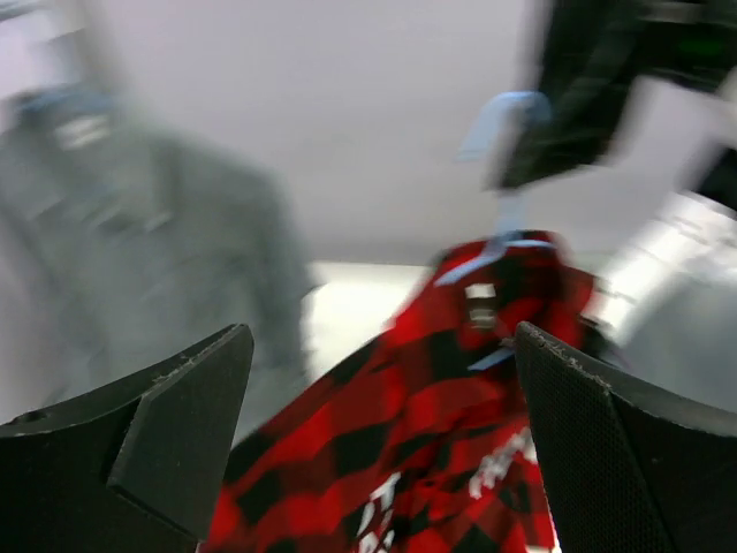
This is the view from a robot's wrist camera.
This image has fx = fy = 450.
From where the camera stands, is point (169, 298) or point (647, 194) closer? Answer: point (169, 298)
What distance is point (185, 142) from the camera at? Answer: 44.2cm
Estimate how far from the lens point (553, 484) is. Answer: 11.4cm
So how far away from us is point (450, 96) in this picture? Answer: 70.9cm
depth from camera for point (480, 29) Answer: 64.2cm
